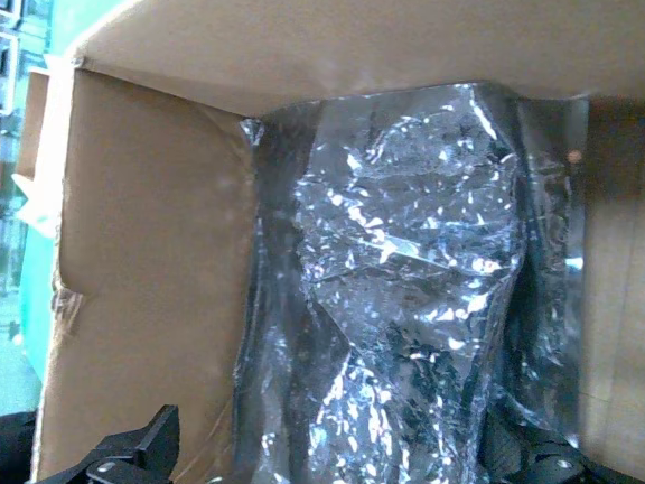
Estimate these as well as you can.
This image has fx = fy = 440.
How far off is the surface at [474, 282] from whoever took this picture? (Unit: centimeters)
17.0 cm

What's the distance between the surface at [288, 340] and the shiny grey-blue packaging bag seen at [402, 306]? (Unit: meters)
0.079 m

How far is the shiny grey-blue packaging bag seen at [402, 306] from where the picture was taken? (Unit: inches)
7.3 in

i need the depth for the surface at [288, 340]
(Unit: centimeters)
24.0 cm

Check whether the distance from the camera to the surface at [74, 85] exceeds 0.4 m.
No

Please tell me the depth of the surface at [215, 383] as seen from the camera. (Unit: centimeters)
26.2 cm

